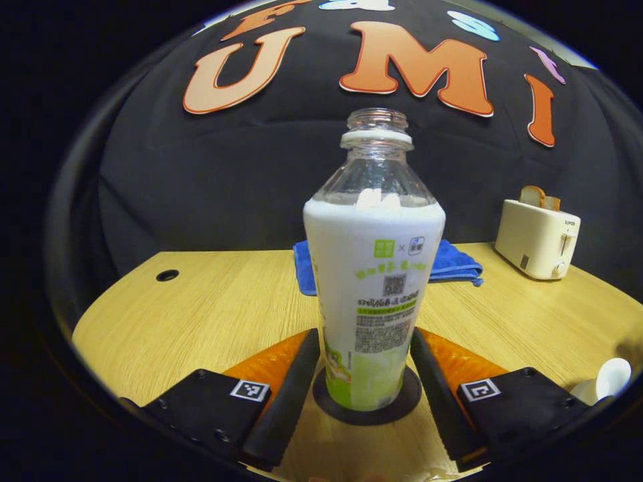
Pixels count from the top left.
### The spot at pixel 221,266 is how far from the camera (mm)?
~388 millimeters

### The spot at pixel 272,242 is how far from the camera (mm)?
~465 millimeters

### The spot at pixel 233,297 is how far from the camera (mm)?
~285 millimeters

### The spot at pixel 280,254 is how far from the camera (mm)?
~450 millimeters

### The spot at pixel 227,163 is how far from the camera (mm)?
~391 millimeters

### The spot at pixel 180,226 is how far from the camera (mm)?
~453 millimeters

